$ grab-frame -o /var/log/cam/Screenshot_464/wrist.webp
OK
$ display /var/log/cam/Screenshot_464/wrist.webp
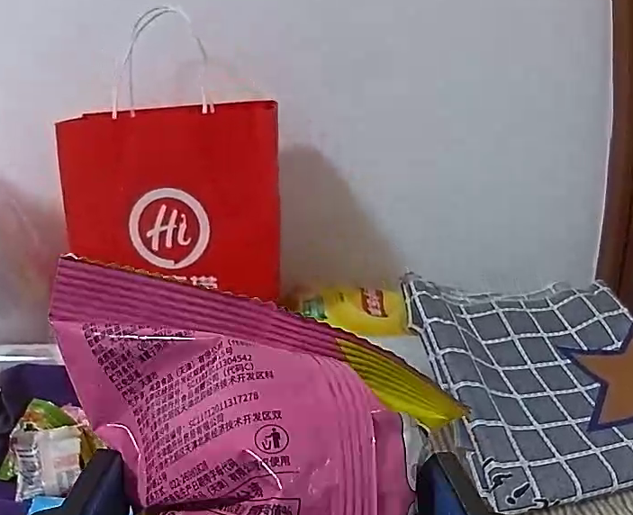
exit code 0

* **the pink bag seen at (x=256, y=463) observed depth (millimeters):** 98
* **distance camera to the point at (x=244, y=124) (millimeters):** 509
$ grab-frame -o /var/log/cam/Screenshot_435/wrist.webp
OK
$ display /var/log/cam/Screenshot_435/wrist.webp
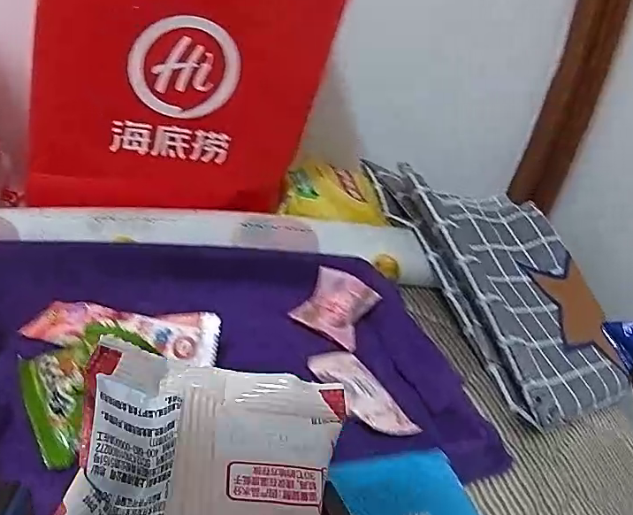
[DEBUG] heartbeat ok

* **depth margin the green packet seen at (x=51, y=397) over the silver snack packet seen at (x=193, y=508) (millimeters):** 152
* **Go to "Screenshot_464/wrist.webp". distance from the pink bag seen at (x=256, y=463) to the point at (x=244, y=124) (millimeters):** 446
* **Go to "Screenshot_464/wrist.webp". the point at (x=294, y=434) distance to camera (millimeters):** 102
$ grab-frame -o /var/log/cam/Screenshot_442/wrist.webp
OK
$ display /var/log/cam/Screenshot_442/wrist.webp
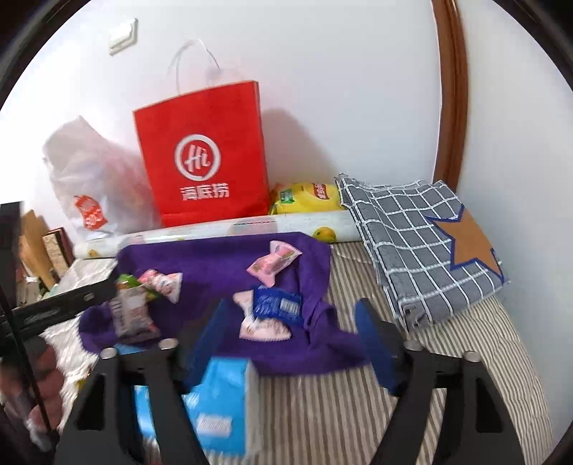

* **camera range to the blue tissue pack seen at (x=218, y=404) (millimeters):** 127
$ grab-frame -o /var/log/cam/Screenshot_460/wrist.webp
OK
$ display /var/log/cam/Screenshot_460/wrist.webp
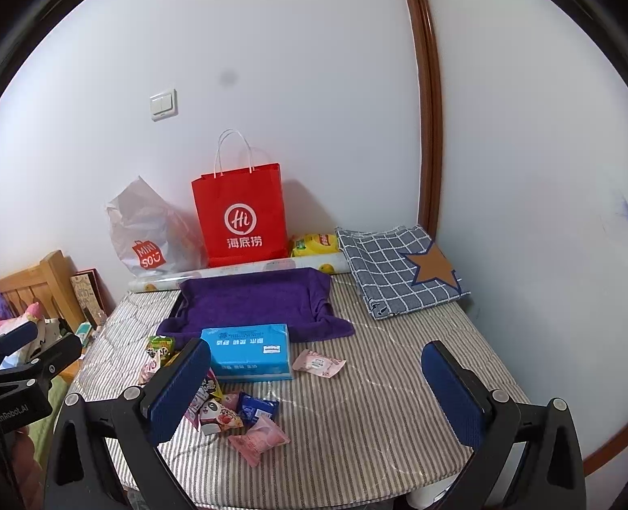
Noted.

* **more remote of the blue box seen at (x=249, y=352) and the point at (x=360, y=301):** point at (x=360, y=301)
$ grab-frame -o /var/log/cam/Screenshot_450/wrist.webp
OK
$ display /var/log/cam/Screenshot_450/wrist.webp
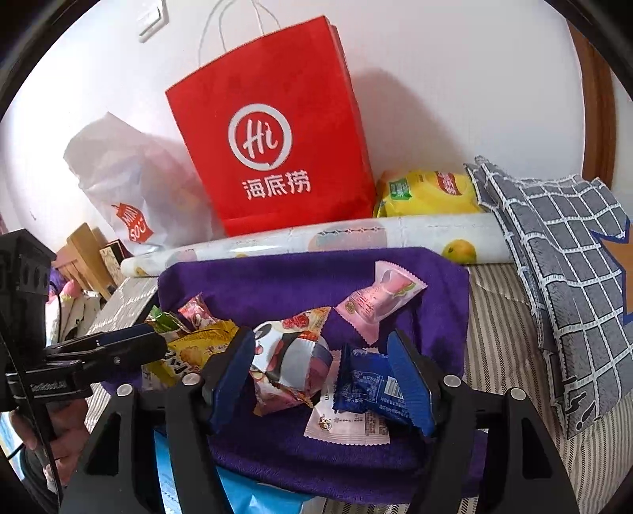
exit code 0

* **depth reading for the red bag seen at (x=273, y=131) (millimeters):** 235
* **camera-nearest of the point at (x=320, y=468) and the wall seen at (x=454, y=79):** point at (x=320, y=468)
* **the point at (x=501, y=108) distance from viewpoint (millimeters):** 237
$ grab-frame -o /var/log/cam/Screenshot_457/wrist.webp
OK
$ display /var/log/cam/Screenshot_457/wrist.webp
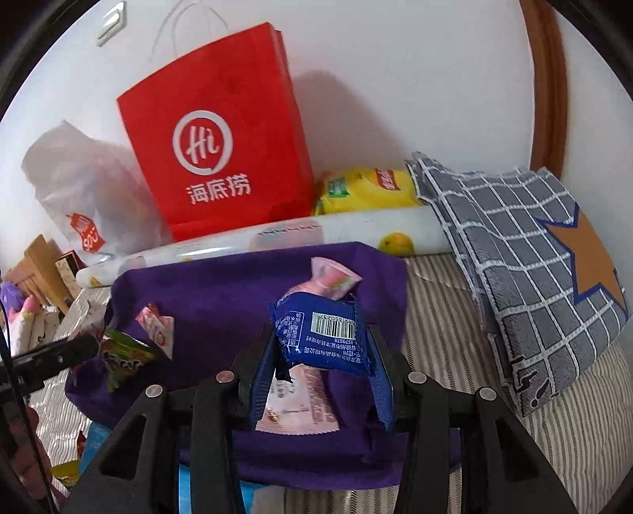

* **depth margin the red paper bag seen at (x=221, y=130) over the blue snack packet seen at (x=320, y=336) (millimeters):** 124
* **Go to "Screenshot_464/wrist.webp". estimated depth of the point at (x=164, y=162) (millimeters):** 524
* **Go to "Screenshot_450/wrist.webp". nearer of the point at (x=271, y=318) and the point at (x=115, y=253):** point at (x=271, y=318)
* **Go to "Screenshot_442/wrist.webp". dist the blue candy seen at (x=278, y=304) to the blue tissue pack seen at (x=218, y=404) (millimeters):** 130
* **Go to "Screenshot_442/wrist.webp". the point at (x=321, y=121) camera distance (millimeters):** 421
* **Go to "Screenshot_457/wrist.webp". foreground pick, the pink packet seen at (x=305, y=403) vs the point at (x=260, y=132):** pink packet seen at (x=305, y=403)
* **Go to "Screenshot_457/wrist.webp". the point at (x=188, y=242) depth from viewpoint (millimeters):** 277
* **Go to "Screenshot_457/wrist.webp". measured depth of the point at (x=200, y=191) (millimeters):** 278
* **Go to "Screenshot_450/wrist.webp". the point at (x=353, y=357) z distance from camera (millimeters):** 154
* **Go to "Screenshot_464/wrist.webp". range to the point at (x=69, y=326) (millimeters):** 107
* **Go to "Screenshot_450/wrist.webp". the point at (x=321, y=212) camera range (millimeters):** 293
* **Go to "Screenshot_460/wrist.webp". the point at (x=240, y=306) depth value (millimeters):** 537
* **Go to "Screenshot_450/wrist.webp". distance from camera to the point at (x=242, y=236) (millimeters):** 297
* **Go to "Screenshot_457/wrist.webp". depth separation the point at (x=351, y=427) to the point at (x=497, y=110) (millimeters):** 144
